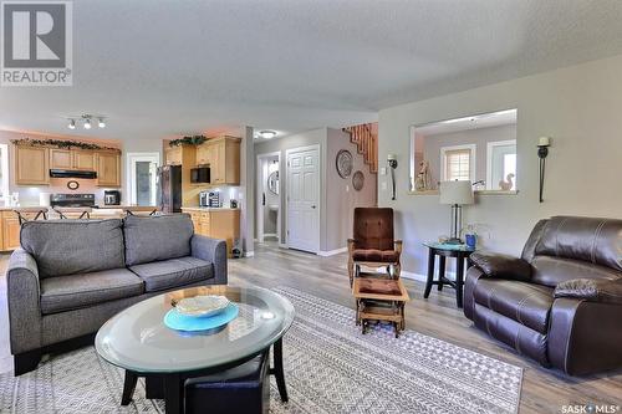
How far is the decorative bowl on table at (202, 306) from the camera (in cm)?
165.5
